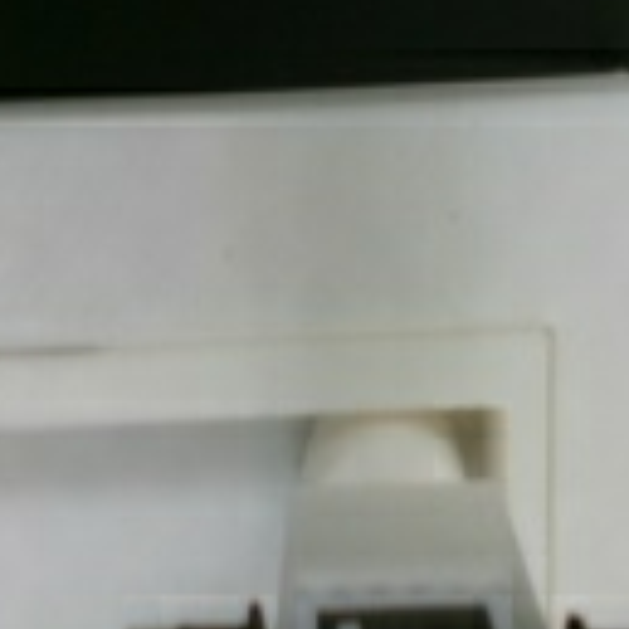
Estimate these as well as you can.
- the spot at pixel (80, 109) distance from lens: 0.12 m.
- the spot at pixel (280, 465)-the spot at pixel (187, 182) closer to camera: The spot at pixel (187, 182).
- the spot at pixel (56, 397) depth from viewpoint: 0.12 m.
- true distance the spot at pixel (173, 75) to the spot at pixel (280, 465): 0.05 m.
